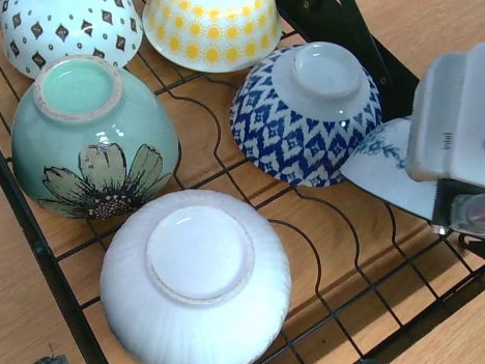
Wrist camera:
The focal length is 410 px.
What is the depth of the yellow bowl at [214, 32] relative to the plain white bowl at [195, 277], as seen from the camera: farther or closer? farther
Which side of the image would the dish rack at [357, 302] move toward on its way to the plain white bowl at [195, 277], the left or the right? left
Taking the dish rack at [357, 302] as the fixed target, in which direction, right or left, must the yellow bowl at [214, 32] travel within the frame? right
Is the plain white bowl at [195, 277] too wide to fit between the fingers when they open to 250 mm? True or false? false
